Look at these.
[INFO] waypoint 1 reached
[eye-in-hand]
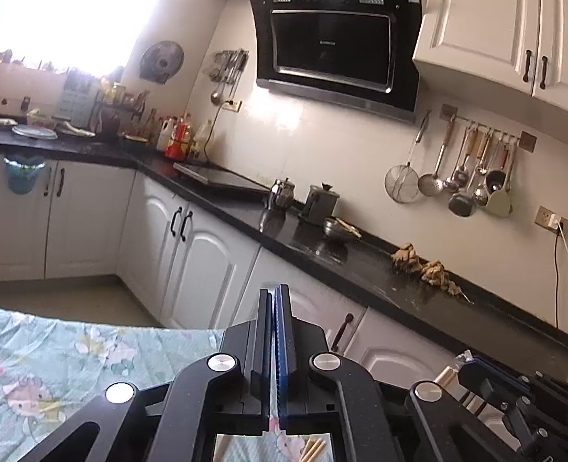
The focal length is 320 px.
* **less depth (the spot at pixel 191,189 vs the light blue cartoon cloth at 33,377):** The light blue cartoon cloth at 33,377
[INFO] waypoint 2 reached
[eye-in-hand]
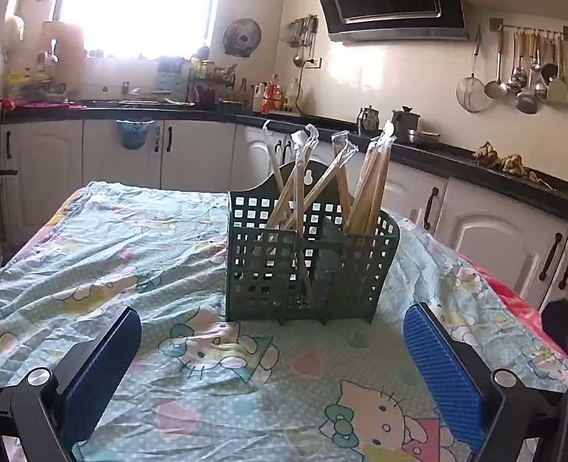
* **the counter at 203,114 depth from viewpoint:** 157.5 centimeters
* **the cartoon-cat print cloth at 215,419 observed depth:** 20.8 centimeters
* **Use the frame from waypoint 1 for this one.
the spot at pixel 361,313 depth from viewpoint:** 83.7 centimeters
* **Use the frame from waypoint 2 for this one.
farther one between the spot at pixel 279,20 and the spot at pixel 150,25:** The spot at pixel 279,20
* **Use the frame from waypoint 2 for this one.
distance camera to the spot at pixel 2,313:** 23.6 centimeters
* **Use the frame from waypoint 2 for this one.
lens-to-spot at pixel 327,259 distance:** 32.4 centimeters
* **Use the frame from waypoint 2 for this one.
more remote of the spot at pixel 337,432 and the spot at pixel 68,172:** The spot at pixel 68,172
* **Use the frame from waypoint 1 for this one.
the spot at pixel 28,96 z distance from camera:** 122.5 centimeters
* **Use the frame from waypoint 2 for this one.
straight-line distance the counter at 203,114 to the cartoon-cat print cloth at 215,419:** 160.2 centimeters
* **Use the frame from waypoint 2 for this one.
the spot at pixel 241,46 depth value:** 204.4 centimeters
